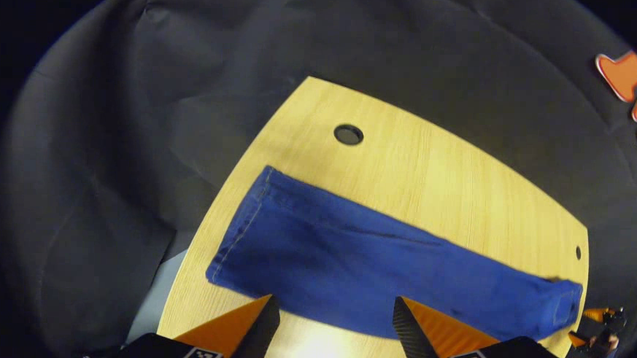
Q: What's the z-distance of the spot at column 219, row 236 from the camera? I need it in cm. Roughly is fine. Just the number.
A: 31
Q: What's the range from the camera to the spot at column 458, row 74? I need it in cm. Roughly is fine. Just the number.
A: 39
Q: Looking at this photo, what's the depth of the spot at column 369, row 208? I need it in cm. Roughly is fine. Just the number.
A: 37
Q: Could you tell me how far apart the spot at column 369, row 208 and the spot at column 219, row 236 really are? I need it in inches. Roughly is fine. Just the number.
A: 10
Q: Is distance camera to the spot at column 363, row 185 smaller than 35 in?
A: Yes
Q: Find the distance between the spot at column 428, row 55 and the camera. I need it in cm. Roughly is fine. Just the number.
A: 38
